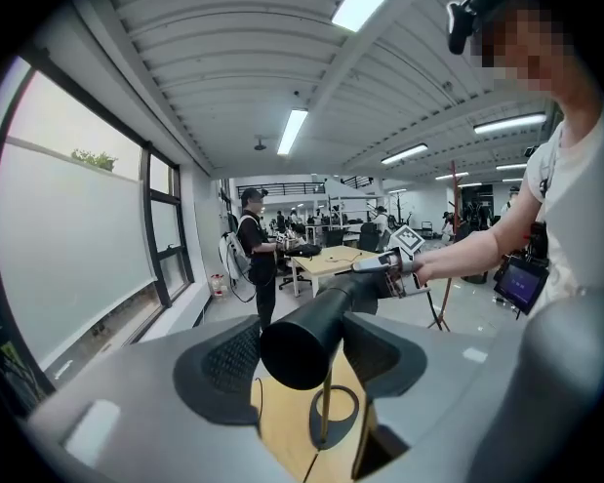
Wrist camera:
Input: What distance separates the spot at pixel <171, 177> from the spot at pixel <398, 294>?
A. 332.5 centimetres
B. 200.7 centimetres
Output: A. 332.5 centimetres
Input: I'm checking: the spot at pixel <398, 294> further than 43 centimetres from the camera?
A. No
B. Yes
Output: A. No
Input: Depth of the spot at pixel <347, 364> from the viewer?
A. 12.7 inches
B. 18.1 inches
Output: B. 18.1 inches
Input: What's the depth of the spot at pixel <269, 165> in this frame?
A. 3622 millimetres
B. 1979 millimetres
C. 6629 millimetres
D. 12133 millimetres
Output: A. 3622 millimetres
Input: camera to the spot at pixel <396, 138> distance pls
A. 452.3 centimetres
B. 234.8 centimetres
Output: B. 234.8 centimetres
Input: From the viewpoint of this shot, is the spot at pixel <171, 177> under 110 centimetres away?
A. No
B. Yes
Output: A. No
